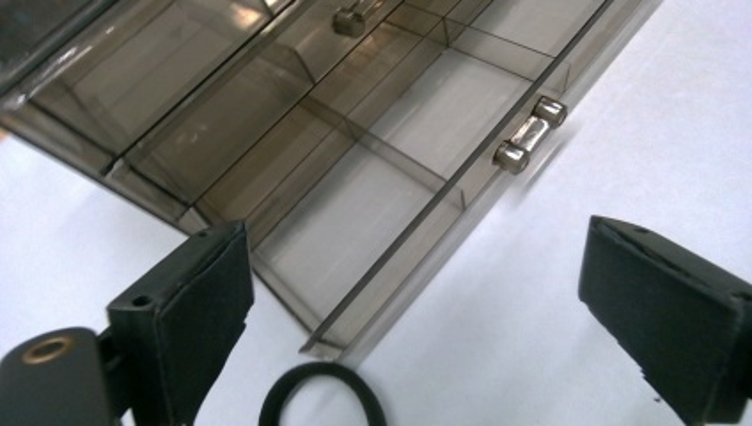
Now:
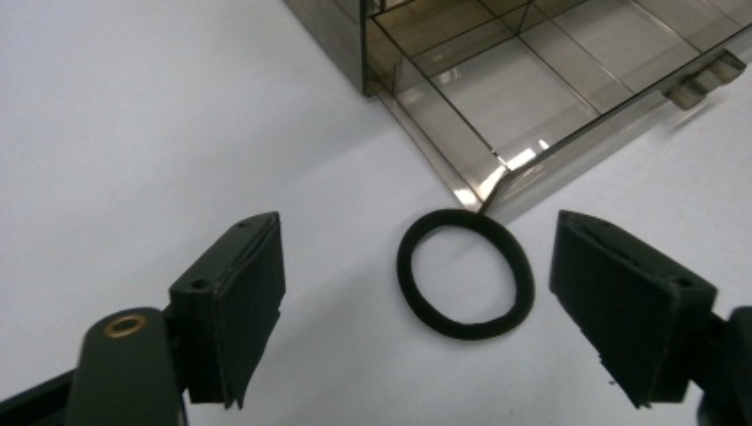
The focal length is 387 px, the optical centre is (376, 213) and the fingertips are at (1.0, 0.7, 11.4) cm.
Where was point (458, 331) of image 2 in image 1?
out of view
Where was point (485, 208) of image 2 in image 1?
[341, 355]
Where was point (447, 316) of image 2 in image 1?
out of view
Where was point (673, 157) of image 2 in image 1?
[528, 222]
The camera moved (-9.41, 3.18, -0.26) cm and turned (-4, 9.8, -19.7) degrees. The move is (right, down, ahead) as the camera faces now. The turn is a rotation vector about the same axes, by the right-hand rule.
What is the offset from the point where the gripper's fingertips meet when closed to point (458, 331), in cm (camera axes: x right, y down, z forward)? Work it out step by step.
In image 1: out of view, so can't triangulate
Depth by eye: about 12.6 cm
Right of the camera = (x - centre x) * depth / focal length = (458 - 376) * 12.6 / 387 = 2.7 cm
Down from the camera = (y - centre y) * depth / focal length = (331 - 213) * 12.6 / 387 = 3.8 cm
Offset = (right, down, depth) - fingertips = (2.7, 3.8, 12.6) - (1.0, 0.7, 11.4) = (1.7, 3.1, 1.2) cm
If I closed now, would that point be between the fingertips? no
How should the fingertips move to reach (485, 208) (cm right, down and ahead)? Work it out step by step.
In image 1: (341, 355)
Lens distortion: small
Corrected for the turn = (341, 355) rotated by (4, -9.8, 19.7) degrees = (232, 299)
Shift in x = 232 - 485 = -253 px
Pixels from centre = 232 - 376 = -144 px
Depth = (focal length * move right - pixels from centre * move ahead) / shift = (387 * (-9.41) - (-144) * (-0.26)) / (-253) = (-3641.67 - 37.44) / (-253) = -3679.11 / (-253) = 14.5 cm
Right of the camera = (x - centre x) * depth / focal length = (485 - 376) * 14.5 / 387 = 4.1 cm
Down from the camera = (y - centre y) * depth / focal length = (208 - 213) * 14.5 / 387 = -0.2 cm
Offset = (right, down, depth) - fingertips = (4.1, -0.2, 14.5) - (1.0, 0.7, 11.4) = (3.1, -0.9, 3.1) cm
If I closed now, would that point be between the fingertips? no
